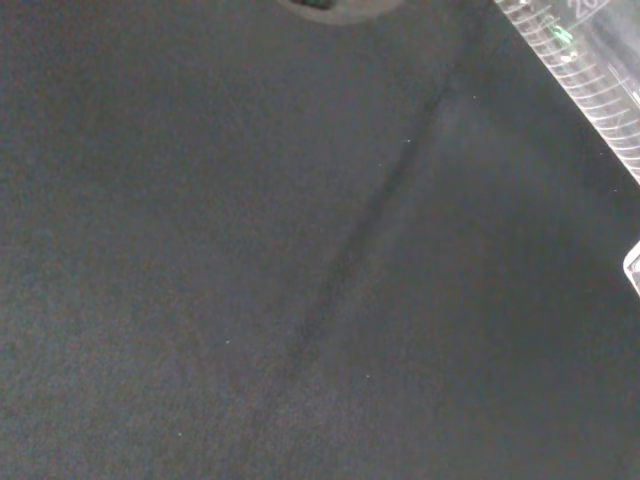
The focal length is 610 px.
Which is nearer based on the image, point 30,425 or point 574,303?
point 30,425

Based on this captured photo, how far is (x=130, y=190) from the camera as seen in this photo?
0.252 meters

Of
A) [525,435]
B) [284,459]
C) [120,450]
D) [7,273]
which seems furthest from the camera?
[525,435]

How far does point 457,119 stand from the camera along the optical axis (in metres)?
0.306

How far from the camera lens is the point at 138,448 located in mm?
264

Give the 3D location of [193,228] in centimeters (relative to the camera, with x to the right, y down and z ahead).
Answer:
(-5.6, -0.5, 26.3)

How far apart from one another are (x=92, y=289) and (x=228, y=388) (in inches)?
2.92

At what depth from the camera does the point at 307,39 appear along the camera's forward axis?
0.273 metres

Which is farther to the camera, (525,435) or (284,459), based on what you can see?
(525,435)

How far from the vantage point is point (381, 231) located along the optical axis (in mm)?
297

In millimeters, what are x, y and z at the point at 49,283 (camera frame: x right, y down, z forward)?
(-109, 17, 245)

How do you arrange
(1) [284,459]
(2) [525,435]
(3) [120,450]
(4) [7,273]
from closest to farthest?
1. (4) [7,273]
2. (3) [120,450]
3. (1) [284,459]
4. (2) [525,435]

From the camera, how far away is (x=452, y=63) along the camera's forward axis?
0.988 ft

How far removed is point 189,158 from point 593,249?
0.229 m

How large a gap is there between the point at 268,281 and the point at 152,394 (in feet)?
0.227

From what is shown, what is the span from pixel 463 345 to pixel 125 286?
173mm

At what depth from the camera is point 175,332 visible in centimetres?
26.5

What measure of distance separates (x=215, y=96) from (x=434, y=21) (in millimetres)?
114

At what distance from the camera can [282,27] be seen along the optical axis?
268 millimetres

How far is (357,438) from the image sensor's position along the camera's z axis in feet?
0.995

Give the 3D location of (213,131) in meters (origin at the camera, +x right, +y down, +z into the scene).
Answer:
(-0.047, -0.047, 0.262)

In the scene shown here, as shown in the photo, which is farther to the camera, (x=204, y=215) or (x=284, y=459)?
(x=284, y=459)

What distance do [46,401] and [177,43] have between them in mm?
155
